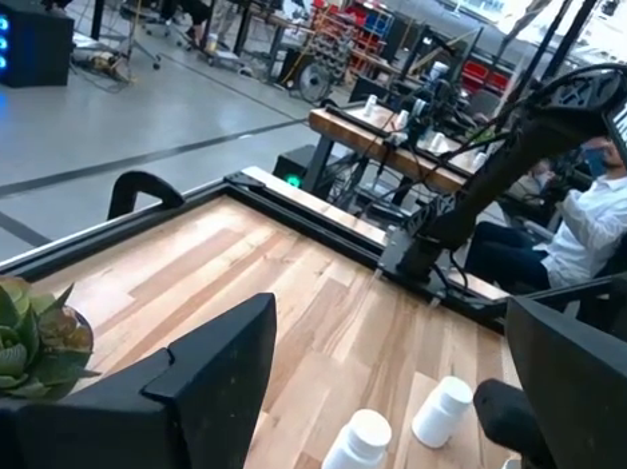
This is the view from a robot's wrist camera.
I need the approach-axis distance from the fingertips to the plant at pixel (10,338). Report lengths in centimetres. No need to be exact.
Estimated 14 cm.
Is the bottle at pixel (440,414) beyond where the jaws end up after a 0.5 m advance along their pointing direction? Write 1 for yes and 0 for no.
0
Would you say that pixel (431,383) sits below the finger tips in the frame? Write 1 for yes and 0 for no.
1.
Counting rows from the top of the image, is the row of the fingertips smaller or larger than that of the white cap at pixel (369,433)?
The row number is smaller for the fingertips.
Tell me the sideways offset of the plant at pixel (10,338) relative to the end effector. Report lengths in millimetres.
Looks like 230 mm to the left.
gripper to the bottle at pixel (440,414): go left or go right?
Right.
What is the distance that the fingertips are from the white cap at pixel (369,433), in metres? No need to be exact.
About 0.29 m straight-line.
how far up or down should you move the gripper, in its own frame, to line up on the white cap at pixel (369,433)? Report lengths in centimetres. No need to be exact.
Go 22 cm down.
